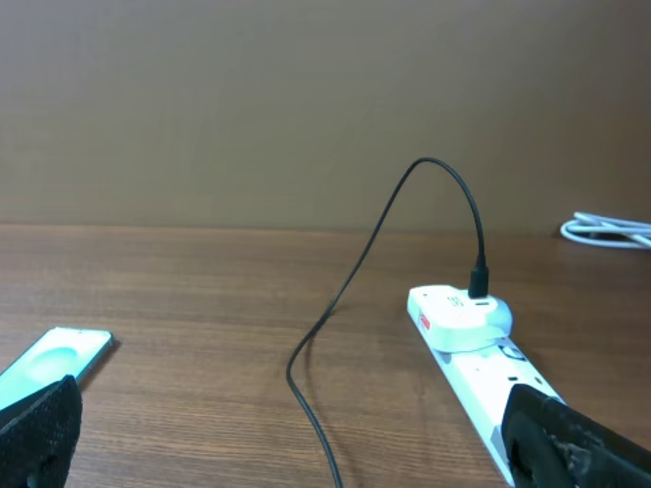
<question>depth of the point at [436, 132]
1. 23 inches 2. 14 inches</question>
<answer>1.</answer>
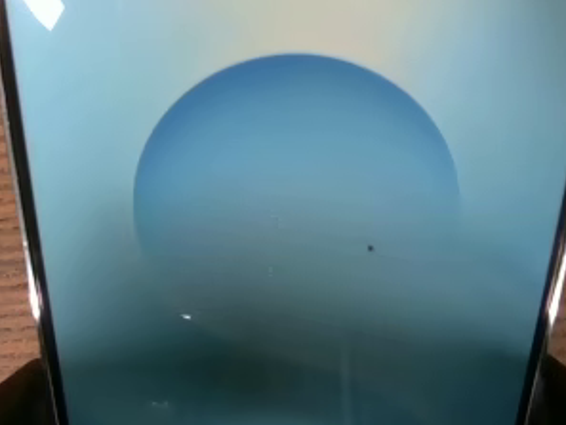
<question>depth of the point at [545, 193]
1. 5 inches 2. 3 inches</question>
<answer>2.</answer>
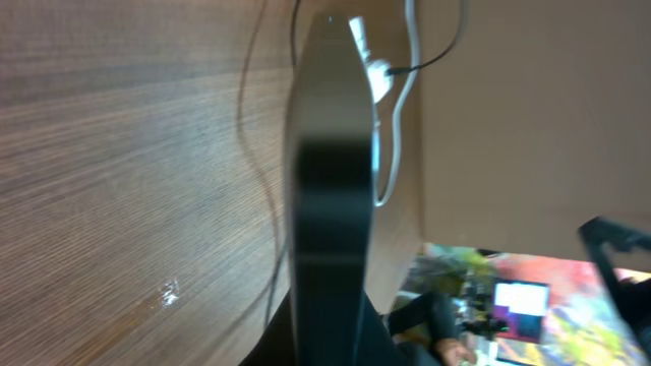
<question>depth of the point at [235, 47]
1. 4 inches 2. 7 inches 3. 12 inches</question>
<answer>3.</answer>
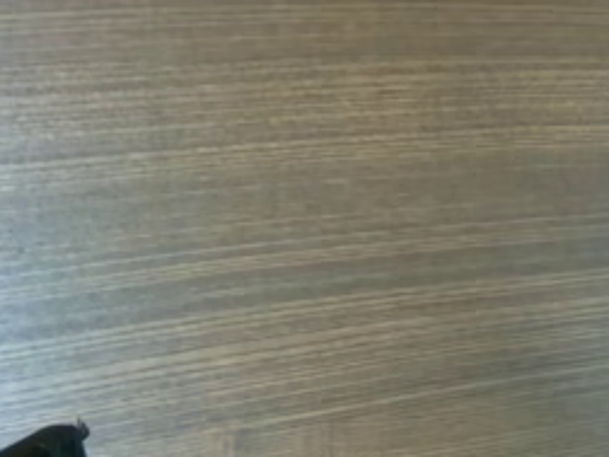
<question>depth of the point at [436, 93]
1. 28 inches 2. 60 inches 3. 13 inches 4. 126 inches</question>
<answer>3.</answer>
